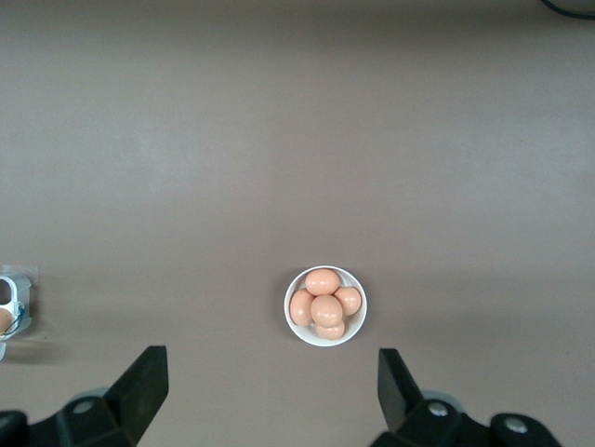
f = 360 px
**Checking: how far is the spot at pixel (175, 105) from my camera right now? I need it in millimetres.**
Approx. 547 millimetres

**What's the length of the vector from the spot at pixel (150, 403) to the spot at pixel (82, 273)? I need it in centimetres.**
Approx. 53 centimetres

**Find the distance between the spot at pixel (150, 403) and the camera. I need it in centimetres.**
Approx. 13 centimetres

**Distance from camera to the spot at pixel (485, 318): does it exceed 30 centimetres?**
Yes

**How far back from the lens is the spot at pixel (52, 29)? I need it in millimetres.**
Approx. 545 millimetres

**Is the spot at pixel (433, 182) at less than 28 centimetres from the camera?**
No

